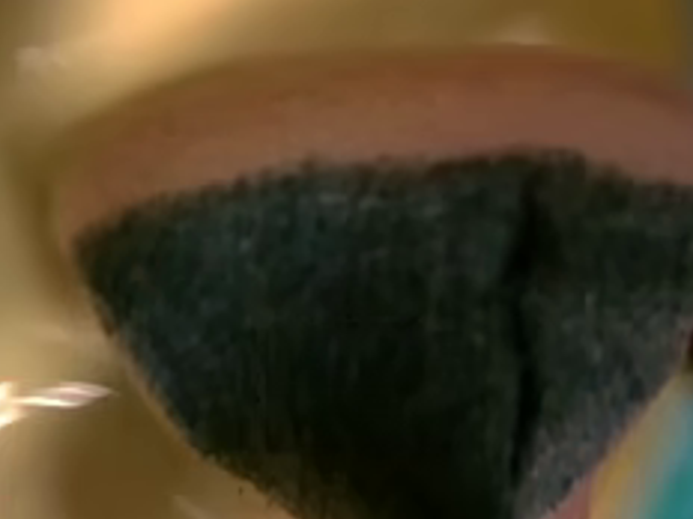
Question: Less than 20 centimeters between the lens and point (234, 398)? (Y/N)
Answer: Y

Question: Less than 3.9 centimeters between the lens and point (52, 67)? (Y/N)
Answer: N

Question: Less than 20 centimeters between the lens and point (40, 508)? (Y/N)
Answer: Y

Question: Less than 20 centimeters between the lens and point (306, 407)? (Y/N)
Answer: Y

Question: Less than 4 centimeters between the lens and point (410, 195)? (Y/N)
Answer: N

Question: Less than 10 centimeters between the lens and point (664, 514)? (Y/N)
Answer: N

